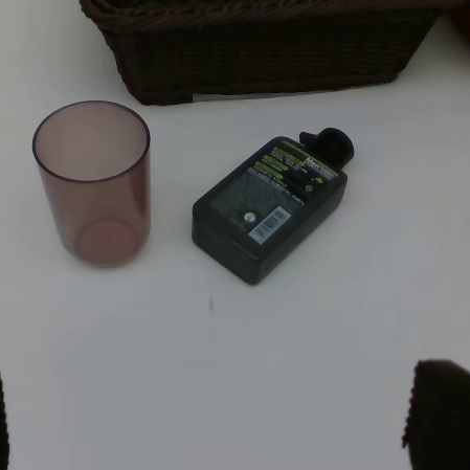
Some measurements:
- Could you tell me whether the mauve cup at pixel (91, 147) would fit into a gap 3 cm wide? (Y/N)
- N
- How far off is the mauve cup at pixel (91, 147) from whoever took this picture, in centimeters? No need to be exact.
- 42 cm
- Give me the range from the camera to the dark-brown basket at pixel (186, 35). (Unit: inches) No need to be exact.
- 19 in
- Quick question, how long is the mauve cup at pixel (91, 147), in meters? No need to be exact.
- 0.11 m
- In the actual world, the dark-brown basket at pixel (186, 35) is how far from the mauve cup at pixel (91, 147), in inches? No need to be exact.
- 5 in
